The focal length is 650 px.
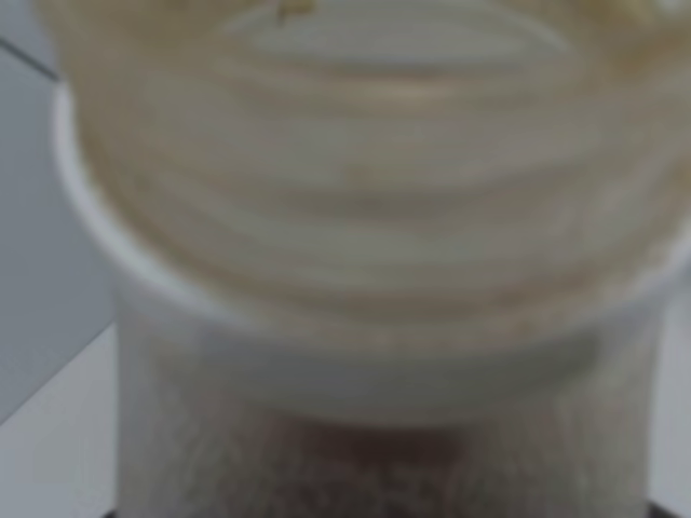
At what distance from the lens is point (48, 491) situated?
16.62 inches

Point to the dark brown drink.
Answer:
[356, 475]

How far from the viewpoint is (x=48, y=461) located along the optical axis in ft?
1.425
